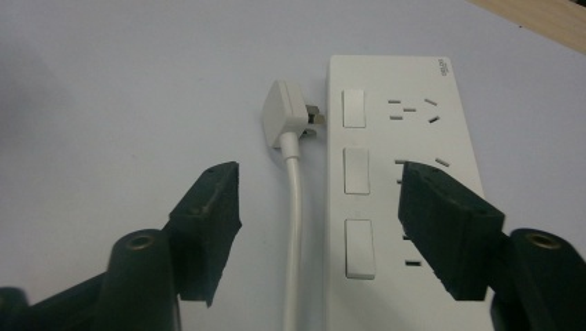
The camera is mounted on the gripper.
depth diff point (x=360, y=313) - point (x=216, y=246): 6.4 cm
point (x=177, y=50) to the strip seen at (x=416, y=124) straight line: 20.5 cm
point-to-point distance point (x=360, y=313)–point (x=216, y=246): 9.5 cm
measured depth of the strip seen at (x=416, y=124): 18.5 cm
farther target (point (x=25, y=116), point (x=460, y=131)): Point (x=25, y=116)
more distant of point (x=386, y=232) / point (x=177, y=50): Point (x=177, y=50)
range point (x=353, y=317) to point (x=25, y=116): 27.7 cm
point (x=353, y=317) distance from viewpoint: 13.8 cm
